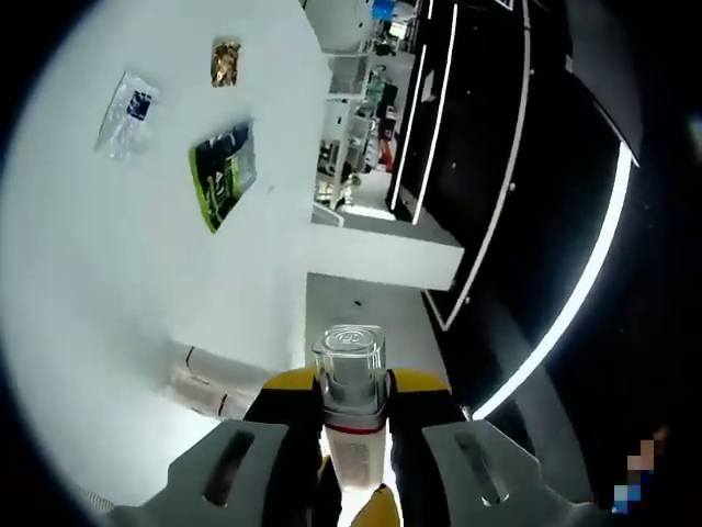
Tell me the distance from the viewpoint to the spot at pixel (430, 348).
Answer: 3188 mm.
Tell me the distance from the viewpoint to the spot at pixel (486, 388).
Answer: 2280 mm.
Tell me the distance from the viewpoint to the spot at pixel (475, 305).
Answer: 2846 mm.
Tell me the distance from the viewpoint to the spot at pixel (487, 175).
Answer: 2695 mm.
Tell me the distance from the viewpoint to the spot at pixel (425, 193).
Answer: 4765 mm.
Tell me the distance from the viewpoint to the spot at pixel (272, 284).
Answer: 609 mm.
